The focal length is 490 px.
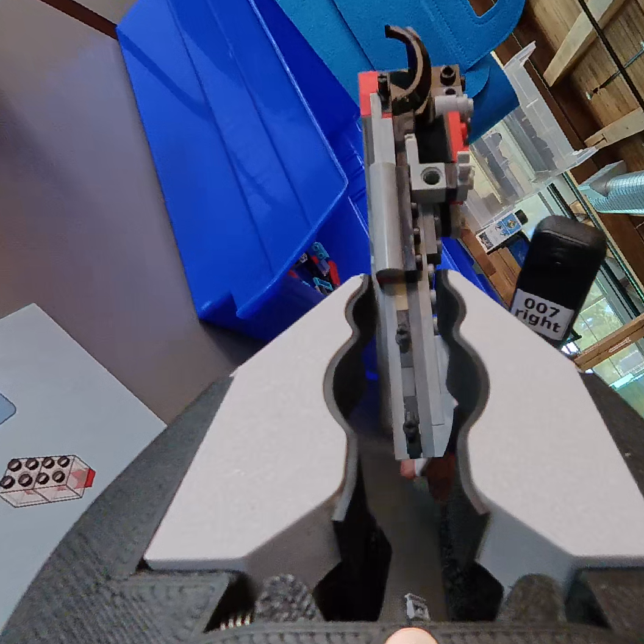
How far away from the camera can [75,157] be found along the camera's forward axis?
0.847ft

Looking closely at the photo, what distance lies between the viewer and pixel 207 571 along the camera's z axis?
6.6cm

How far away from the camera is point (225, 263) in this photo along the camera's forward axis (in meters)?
0.248

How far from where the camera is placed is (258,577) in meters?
0.065

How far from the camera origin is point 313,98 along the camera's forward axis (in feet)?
1.564

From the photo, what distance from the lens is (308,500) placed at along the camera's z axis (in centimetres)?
7.2

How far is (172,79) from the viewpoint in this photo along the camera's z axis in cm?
32.1

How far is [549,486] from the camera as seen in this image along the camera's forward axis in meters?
0.067
